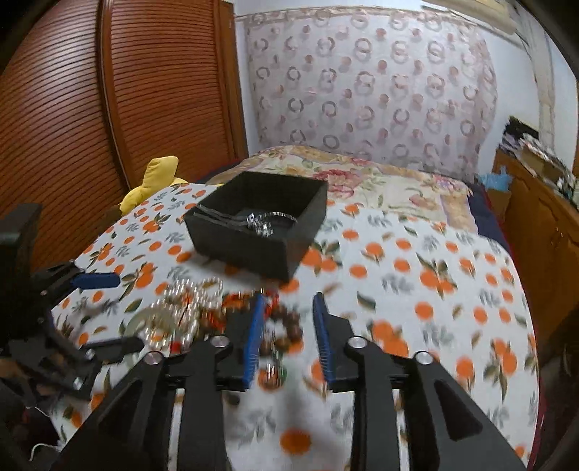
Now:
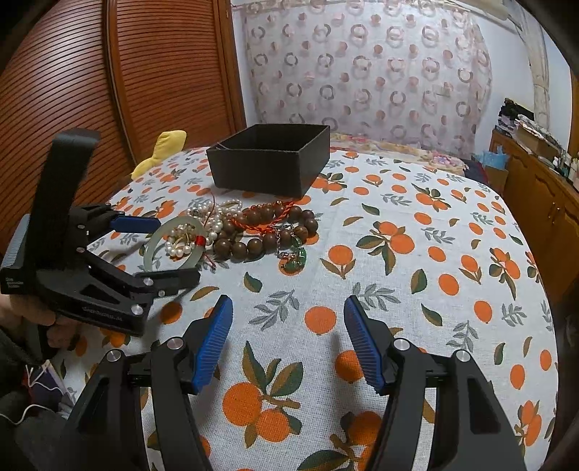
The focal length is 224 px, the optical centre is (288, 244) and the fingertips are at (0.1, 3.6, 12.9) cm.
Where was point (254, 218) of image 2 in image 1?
[233, 316]
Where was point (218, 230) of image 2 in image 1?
[194, 332]
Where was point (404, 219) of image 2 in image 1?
[403, 314]
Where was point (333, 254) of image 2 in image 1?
[316, 370]
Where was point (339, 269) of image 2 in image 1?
[321, 389]
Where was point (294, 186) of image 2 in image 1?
[281, 272]
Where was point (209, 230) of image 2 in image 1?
[184, 331]
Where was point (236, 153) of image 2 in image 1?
[216, 227]
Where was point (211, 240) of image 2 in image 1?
[186, 345]
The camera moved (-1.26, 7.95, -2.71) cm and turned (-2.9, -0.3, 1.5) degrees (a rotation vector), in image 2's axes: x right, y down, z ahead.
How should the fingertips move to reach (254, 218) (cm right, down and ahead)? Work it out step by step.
Match in image 1: (233, 316)
Lens distortion: small
Corrected for the turn = (233, 316) rotated by (2.9, 0.3, -1.5) degrees = (237, 305)
Shift in y = 305 − 218 = 87 px
Pixels from centre = 305 − 244 = 61 px
Depth = (focal length × move down − pixels from centre × move ahead) ÷ shift = (224 × 7.95 − 61 × (-2.71)) ÷ 87 = (1780.8 − (-165.31)) ÷ 87 = 1946.11 ÷ 87 = 22.4 cm
Right of the camera = (x − centre x) × depth ÷ focal length = (254 − 288) × 22.4 ÷ 224 = -3.4 cm
Down from the camera = (y − centre y) × depth ÷ focal length = (218 − 244) × 22.4 ÷ 224 = -2.6 cm
From the fingertips = (right, down, depth) − fingertips = (-3.4, -2.6, 22.4) − (0.1, 3.6, 12.9) = (-3.5, -6.2, 9.5) cm
Between the fingers? no
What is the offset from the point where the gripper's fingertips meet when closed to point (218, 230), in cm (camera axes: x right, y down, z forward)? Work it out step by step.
Match in image 1: (194, 332)
Lens distortion: too large to triangulate
Estimated depth ≈ 19.4 cm
Right of the camera ≈ -6.2 cm
Down from the camera ≈ -1.3 cm
From the fingertips = (right, down, depth) − fingertips = (-6.2, -1.3, 19.4) − (0.1, 3.6, 12.9) = (-6.3, -4.9, 6.5) cm
Between the fingers? no
